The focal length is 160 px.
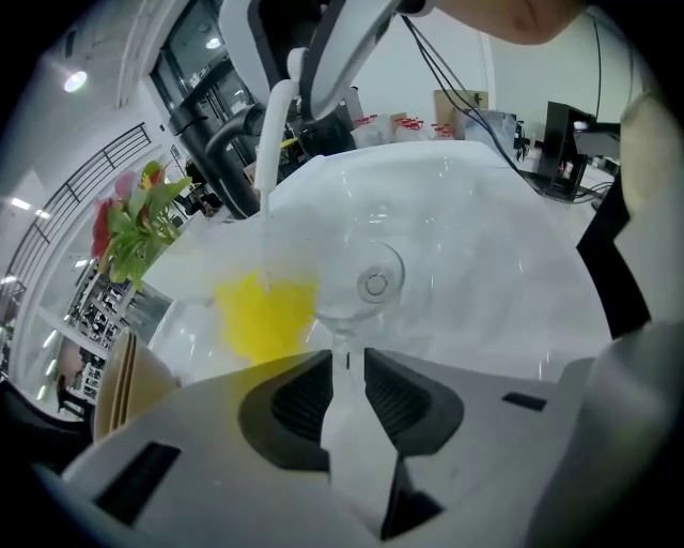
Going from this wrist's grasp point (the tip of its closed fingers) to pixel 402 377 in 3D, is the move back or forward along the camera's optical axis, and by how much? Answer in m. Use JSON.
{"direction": "back", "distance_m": 0.047}

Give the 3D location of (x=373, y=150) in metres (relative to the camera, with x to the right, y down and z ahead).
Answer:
(0.065, -0.270, 0.305)

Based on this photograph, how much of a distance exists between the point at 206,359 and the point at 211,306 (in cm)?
5.3

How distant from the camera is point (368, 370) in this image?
0.092 meters

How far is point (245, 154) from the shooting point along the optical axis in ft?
7.746

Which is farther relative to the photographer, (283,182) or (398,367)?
(283,182)

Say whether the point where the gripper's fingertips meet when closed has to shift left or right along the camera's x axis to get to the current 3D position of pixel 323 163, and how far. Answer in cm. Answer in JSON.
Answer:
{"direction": "left", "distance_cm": 5.7}

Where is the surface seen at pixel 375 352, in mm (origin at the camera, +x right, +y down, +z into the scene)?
(19, 50, 93)

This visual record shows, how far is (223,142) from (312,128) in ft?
5.520

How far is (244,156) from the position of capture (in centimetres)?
240.1

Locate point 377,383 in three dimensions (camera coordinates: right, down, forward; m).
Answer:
(0.019, 0.064, 0.080)

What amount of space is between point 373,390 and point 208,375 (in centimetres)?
12.5

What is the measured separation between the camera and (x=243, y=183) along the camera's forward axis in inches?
6.15

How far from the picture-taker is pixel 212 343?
0.109 meters

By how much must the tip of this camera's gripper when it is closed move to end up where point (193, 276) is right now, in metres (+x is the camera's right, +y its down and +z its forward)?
(-0.145, -0.049, 0.005)

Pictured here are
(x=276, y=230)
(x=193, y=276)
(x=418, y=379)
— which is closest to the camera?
(x=418, y=379)

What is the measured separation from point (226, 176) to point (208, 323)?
15.5 cm

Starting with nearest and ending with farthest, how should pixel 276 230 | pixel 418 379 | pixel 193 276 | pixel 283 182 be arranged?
pixel 418 379, pixel 193 276, pixel 276 230, pixel 283 182

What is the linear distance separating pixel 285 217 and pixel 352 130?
1496 mm

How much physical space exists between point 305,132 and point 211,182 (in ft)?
5.695

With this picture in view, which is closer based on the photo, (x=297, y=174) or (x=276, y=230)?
(x=276, y=230)

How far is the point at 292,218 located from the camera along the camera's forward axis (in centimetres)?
21.4

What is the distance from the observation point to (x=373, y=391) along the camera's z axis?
8.4 cm

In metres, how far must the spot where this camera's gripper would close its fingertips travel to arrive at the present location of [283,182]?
0.332

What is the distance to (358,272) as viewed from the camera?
0.786 feet

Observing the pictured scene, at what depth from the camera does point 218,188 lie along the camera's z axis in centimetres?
14.4

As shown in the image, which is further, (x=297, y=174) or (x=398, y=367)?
(x=297, y=174)
